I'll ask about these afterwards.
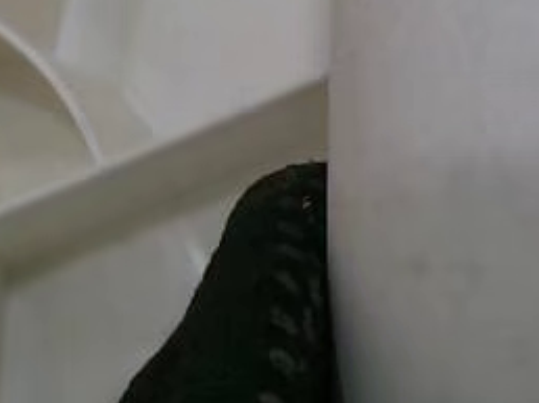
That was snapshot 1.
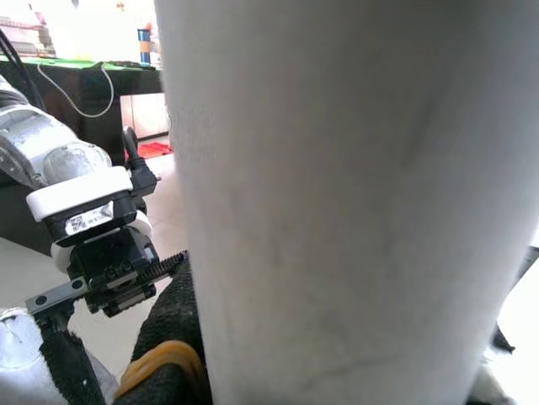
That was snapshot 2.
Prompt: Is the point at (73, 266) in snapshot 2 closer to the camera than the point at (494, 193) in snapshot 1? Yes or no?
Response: No

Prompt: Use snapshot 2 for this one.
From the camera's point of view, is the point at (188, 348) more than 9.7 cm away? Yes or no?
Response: No

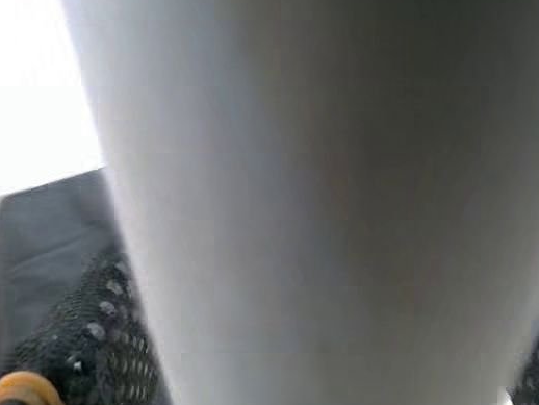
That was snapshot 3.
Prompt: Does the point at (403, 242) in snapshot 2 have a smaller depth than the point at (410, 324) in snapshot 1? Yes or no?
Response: Yes

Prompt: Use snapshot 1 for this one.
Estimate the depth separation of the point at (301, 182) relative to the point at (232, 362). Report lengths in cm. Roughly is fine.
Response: 2 cm

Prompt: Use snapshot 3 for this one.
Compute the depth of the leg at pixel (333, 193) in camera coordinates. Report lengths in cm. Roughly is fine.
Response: 5 cm

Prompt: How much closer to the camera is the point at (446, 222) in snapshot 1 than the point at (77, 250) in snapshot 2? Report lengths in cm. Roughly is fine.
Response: 14 cm

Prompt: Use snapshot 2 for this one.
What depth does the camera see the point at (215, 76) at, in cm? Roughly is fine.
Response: 6 cm

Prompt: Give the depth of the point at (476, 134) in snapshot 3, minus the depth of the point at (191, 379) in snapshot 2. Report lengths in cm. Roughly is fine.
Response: -2 cm

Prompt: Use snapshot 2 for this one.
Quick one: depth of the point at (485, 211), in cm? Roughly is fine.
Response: 6 cm

